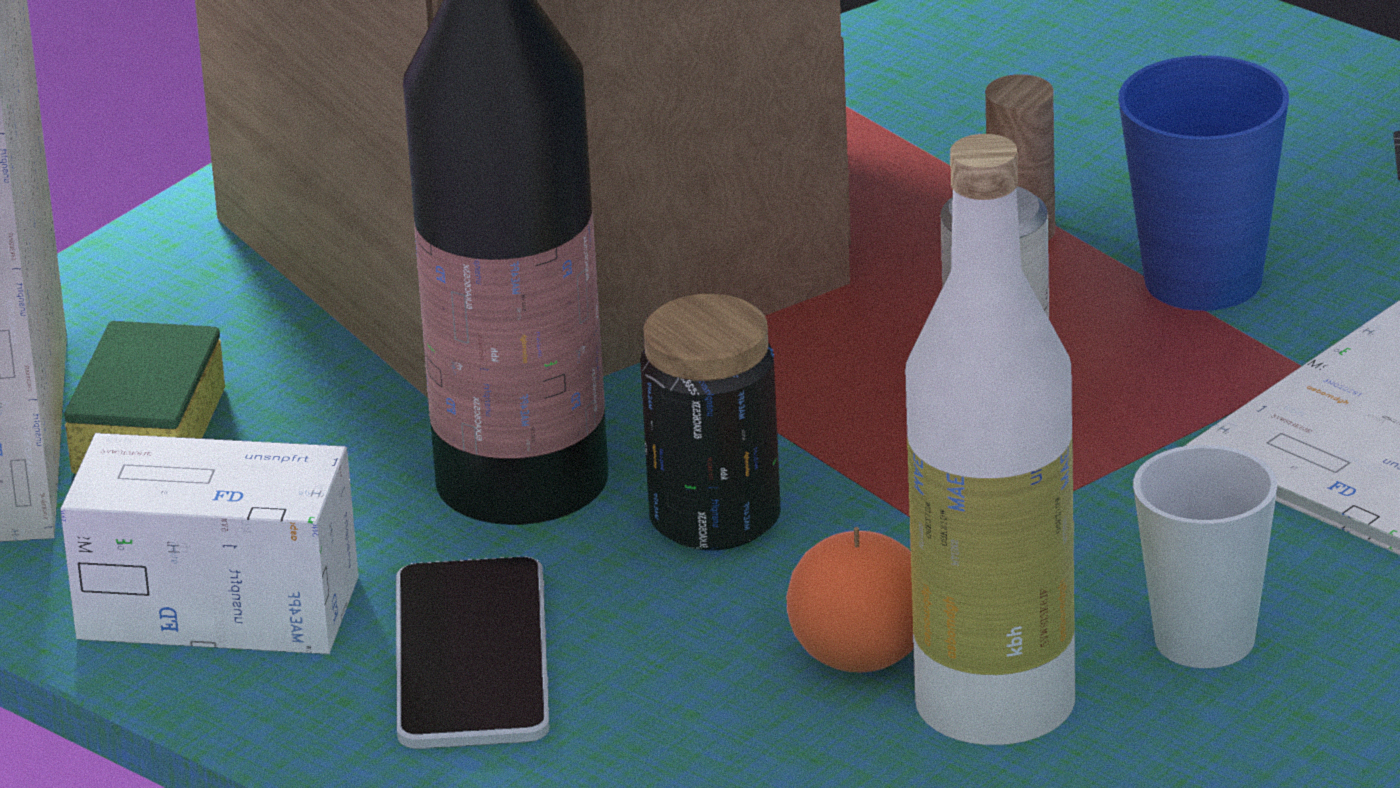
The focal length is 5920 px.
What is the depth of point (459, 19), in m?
2.839
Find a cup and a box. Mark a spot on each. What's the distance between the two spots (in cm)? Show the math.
Cup: at (1203, 175), depth ≈ 304.9 cm
Box: at (210, 543), depth ≈ 284.9 cm
Offset across the image ≈ 52.8 cm
Depth offset = 304.9 - 284.9 = 20.0 cm
Total distance = √(offset across the image² + depth offset²) = √(52.8² + 20.0²) = 56.5 cm
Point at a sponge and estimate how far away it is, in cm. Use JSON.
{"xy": [146, 384], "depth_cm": 301.9}
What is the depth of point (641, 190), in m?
3.035
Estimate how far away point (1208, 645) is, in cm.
282.3
